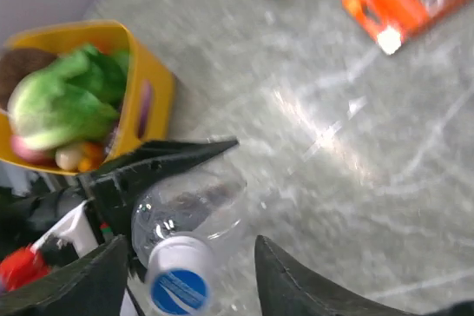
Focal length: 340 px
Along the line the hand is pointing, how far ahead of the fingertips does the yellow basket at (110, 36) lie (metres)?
about 0.401 metres
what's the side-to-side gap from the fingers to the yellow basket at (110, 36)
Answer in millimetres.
left 127 millimetres
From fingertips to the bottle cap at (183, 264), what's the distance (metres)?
about 0.009 metres
